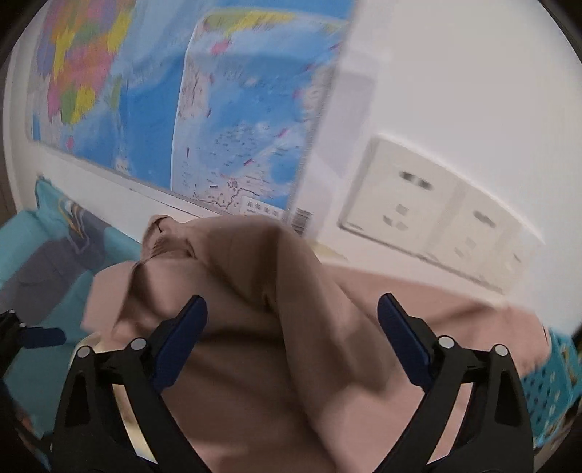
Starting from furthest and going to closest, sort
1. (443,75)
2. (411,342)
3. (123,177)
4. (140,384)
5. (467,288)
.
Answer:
(123,177), (467,288), (443,75), (411,342), (140,384)

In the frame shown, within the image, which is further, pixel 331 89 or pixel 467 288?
pixel 467 288

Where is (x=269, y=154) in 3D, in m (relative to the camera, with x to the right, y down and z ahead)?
(-0.017, -0.067, 0.178)

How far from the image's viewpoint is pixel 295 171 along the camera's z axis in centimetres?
18.0

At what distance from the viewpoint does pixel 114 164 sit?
8.78 inches

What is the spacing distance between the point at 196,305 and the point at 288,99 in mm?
156

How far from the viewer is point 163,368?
0.062 metres

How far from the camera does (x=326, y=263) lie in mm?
219

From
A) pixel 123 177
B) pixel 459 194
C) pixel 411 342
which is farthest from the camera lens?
pixel 123 177

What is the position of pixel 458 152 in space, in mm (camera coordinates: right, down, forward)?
(134, -66, 132)

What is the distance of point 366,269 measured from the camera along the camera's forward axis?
0.211m

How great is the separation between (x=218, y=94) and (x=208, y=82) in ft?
0.052

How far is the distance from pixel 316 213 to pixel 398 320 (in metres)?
0.124

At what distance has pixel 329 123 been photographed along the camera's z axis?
0.154 meters

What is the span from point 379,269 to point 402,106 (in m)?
0.150

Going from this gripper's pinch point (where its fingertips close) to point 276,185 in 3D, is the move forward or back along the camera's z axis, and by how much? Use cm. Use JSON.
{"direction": "forward", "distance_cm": 6.1}

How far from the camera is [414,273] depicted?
19.8 centimetres

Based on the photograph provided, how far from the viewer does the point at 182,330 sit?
8.2 centimetres

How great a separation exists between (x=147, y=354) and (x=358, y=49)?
0.213m

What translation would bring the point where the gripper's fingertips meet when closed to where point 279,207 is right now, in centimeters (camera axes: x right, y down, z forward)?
(-1.1, -6.2, 7.2)

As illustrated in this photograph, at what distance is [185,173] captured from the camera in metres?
0.206

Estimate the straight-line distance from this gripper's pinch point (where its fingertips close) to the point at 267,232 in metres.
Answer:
0.041

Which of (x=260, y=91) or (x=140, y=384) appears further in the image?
(x=260, y=91)

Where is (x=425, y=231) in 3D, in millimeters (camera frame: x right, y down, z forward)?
(119, -4, 171)

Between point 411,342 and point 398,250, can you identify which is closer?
point 411,342

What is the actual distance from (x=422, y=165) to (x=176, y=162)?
0.228m

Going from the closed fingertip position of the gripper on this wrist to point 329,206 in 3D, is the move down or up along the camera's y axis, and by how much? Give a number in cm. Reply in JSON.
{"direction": "up", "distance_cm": 6.1}
